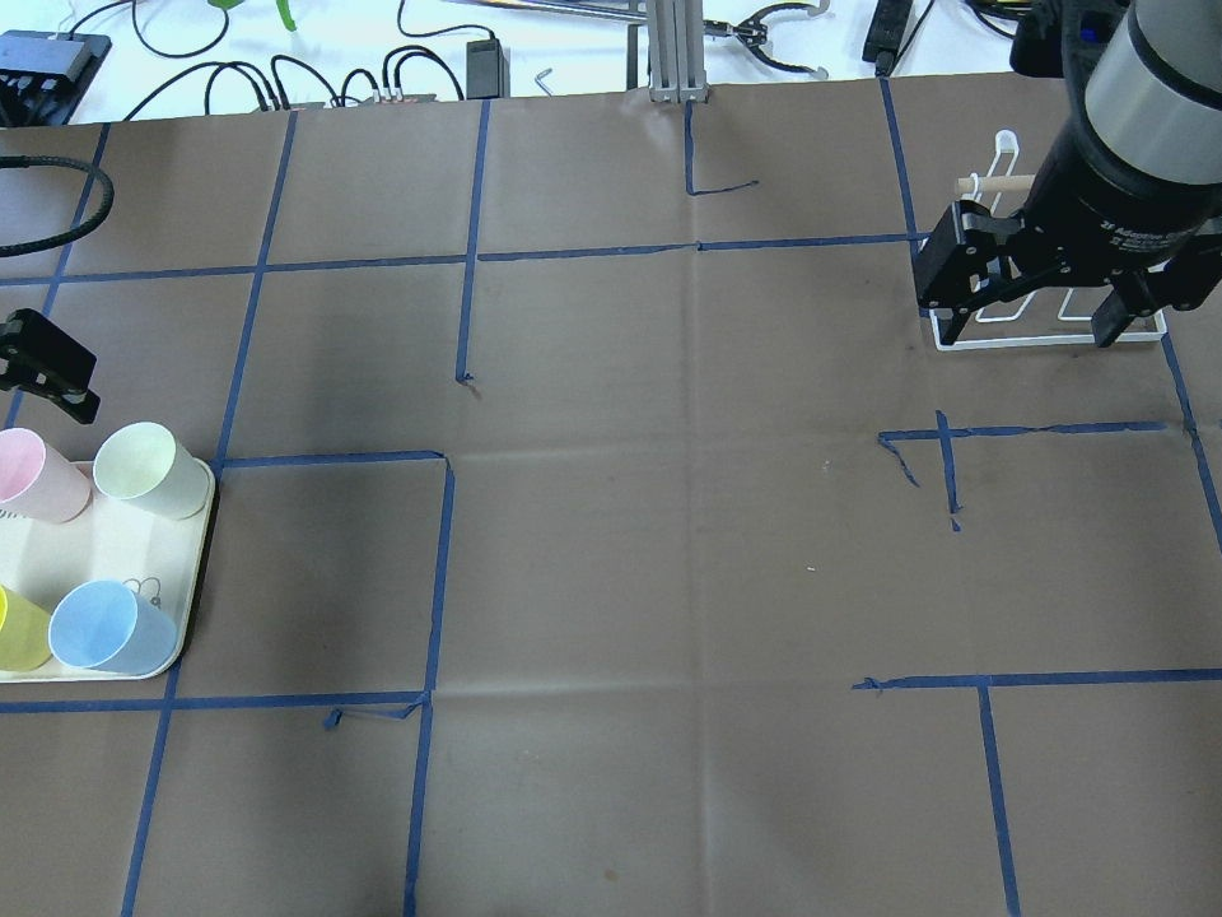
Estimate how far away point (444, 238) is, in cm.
100.3
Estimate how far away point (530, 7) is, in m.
1.243
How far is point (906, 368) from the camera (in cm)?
90.8
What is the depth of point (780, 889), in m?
0.716
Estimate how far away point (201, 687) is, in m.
0.811
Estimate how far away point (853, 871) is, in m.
0.717
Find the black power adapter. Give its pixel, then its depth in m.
(488, 61), 1.216 m
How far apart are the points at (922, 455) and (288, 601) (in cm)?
62.1
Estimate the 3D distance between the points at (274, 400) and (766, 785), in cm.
63.0
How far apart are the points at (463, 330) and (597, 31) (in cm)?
54.7
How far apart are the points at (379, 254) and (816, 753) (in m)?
0.705
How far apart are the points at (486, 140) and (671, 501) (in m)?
0.513
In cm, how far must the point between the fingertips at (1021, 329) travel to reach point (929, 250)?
11.1
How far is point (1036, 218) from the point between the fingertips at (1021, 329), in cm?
12.2
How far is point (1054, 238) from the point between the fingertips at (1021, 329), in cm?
12.3
